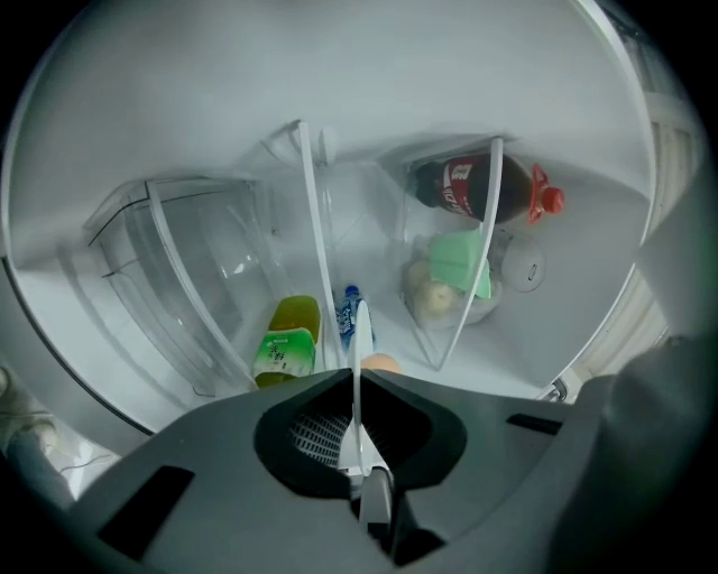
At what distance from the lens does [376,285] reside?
0.52 m

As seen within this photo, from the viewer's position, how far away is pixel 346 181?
1.173ft

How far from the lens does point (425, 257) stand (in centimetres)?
44.5

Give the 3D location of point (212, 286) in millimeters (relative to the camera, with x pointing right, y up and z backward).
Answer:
(-373, 0, -364)

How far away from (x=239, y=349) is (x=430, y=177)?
58.7cm

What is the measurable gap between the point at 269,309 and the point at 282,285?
0.284 feet

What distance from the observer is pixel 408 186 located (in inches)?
14.66

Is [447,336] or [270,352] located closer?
[270,352]

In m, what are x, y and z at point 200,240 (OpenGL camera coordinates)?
(-0.387, 0.115, -0.326)

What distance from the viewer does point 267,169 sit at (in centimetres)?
26.6

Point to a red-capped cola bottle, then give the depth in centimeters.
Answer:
(482, 187), 16.4 centimeters

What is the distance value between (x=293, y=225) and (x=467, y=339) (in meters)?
0.52

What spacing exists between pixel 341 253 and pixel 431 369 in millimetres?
357

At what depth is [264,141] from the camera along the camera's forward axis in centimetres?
12.8

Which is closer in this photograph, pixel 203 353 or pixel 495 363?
pixel 203 353

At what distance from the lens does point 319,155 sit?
0.23m

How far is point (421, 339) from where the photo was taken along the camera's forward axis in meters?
0.39

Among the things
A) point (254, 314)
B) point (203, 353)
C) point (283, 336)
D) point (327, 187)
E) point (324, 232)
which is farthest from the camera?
point (254, 314)

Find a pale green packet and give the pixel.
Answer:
(458, 260)
